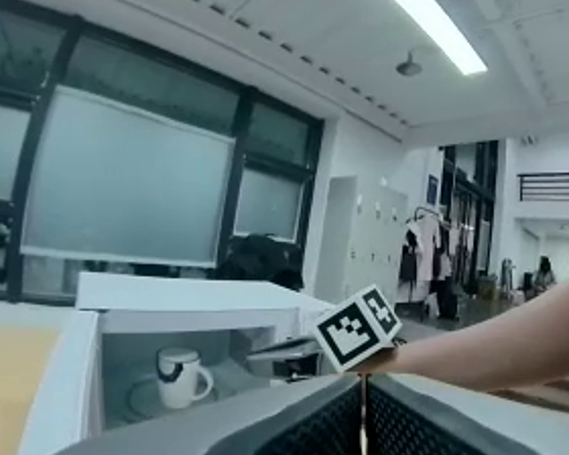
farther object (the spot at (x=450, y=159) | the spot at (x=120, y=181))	the spot at (x=450, y=159)
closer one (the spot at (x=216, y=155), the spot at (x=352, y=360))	the spot at (x=352, y=360)
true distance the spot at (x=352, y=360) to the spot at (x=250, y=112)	3.3 m
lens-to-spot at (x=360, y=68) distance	2.9 m
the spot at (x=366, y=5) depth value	1.9 m
